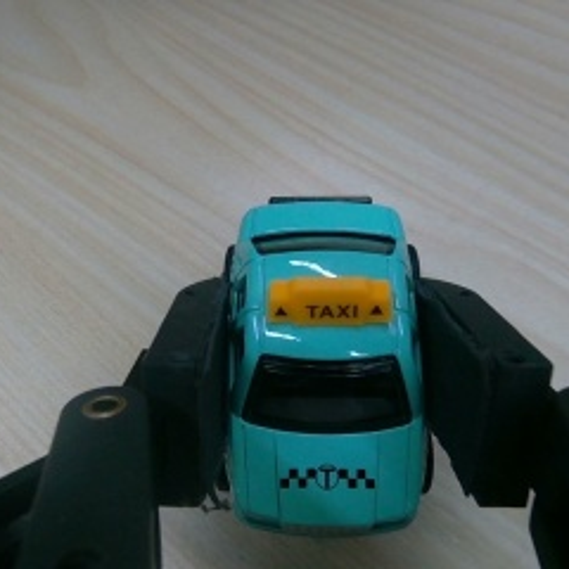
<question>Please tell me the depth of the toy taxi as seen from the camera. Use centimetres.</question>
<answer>7.9cm.</answer>
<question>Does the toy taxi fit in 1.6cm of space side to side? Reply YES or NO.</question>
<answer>NO.</answer>
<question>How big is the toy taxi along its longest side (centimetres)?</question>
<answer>5.5cm.</answer>
